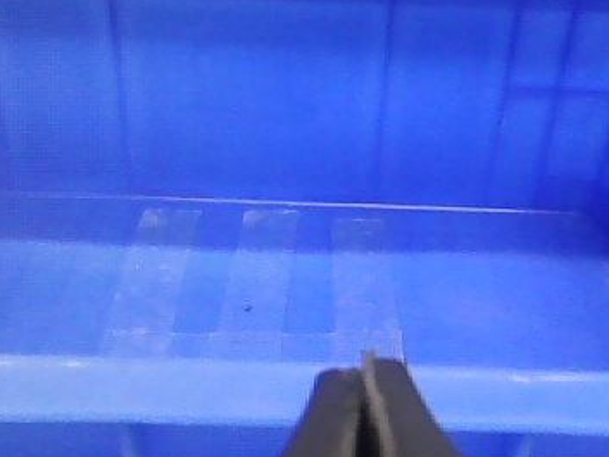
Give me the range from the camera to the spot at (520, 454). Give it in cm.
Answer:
13.9 cm.
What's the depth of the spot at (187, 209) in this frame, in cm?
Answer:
45.7 cm.
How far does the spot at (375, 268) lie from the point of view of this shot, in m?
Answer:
0.421 m.
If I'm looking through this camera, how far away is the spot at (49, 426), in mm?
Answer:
140 mm.
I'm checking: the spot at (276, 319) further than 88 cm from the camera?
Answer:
No.
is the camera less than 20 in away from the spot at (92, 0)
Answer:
Yes.
